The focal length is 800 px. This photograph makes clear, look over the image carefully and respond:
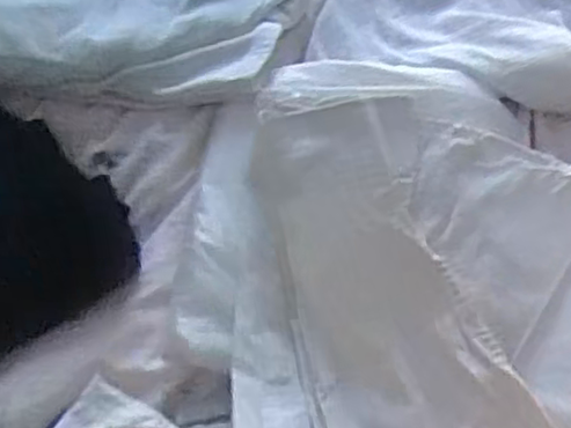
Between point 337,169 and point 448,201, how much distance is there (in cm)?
8.6

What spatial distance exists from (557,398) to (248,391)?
206 mm

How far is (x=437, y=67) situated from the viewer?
66.4 centimetres

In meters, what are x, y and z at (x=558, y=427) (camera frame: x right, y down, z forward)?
(0.179, 0.140, 0.533)

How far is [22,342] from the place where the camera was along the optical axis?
596mm

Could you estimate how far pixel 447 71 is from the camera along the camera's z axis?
658 mm

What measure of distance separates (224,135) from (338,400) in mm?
220

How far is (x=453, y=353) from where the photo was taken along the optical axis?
21.98 inches

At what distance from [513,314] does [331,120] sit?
7.42 inches

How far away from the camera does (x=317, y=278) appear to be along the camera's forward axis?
0.577 metres

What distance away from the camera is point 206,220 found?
61.4 cm

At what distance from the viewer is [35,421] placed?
0.560 meters

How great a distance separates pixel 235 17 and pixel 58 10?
6.15 inches

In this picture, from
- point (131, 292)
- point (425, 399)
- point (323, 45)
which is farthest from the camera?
point (323, 45)

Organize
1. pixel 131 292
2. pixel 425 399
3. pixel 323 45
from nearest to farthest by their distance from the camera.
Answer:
pixel 425 399, pixel 131 292, pixel 323 45

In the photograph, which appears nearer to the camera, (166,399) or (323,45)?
(166,399)

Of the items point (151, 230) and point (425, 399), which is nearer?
point (425, 399)

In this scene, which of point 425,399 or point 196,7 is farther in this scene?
point 196,7

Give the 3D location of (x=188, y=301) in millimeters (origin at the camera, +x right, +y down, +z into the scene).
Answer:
(-73, 65, 599)

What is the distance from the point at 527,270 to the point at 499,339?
53 mm

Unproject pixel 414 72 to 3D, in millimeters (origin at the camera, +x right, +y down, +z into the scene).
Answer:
(105, -116, 657)

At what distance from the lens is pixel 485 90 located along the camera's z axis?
645mm

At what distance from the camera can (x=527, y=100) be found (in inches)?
26.17
